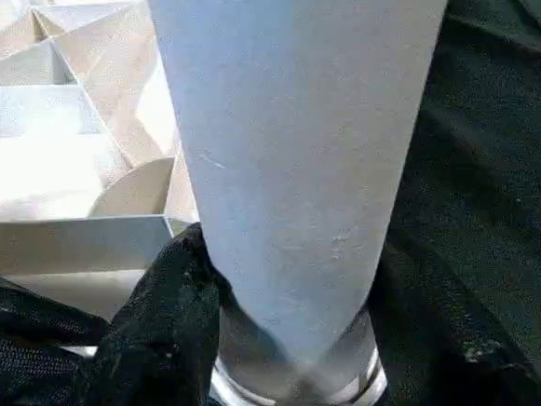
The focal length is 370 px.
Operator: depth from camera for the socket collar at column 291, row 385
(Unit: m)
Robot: 0.101
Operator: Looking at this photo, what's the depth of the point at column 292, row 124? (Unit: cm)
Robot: 5.0
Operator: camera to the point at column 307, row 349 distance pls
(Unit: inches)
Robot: 3.5
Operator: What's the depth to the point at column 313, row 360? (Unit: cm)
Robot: 9.4
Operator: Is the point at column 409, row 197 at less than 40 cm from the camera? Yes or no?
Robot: yes
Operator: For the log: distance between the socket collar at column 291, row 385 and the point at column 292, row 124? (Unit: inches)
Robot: 3.1
